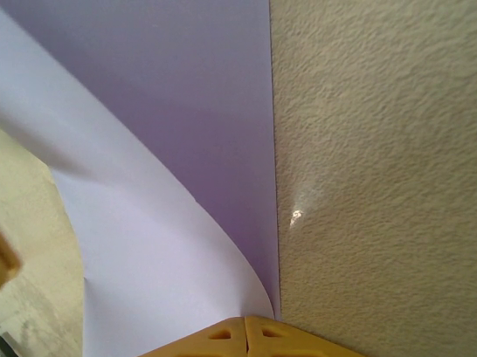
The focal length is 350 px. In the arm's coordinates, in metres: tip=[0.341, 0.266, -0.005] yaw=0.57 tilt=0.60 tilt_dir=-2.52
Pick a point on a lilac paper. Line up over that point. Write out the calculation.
Lilac paper: pixel (179, 69)
Spot straight below the gripper: (252, 331)
Offset right in the image: about -0.014 m
Offset up in the image: about 0.067 m
Image right, in the arm's axes = (cos(yaw), sin(yaw)) = (cos(0.57), sin(0.57)) = (0.842, 0.540)
Image up, in the arm's axes = (-sin(yaw), cos(yaw)) = (-0.540, 0.842)
Move = offset right * image right + offset up * image up = -0.014 * (0.842, 0.540) + 0.067 * (-0.540, 0.842) = (-0.048, 0.049) m
New position = tip + move = (0.341, 0.266) + (-0.048, 0.049) = (0.293, 0.315) m
Distance to move = sqrt((-0.048)^2 + 0.049^2) = 0.069 m
Lined up already (within 0.02 m)? 0.069 >= 0.02, so no
